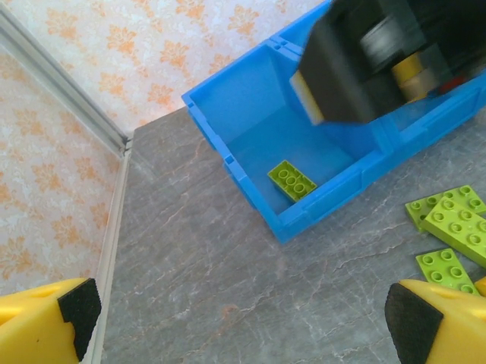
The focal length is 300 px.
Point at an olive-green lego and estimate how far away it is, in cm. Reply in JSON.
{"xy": [285, 176], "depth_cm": 38.8}
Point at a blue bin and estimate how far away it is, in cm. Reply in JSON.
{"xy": [247, 110], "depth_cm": 47.2}
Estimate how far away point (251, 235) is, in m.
0.379
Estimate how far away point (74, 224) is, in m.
0.503
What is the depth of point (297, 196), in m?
0.361
